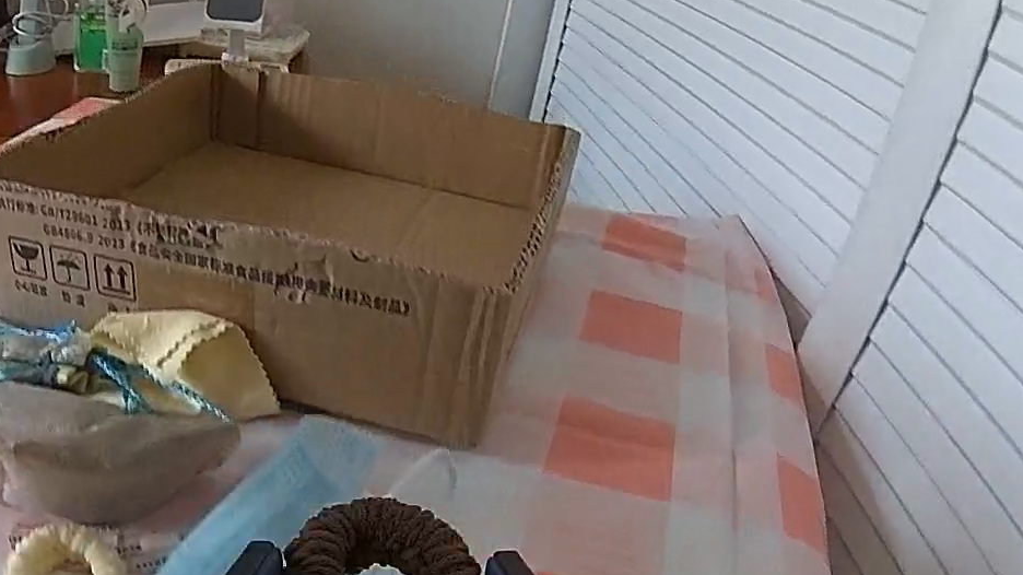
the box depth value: 300mm.
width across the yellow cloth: 30mm.
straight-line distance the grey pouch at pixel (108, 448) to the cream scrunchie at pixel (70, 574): 48mm.
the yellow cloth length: 72mm.
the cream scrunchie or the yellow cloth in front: The cream scrunchie.
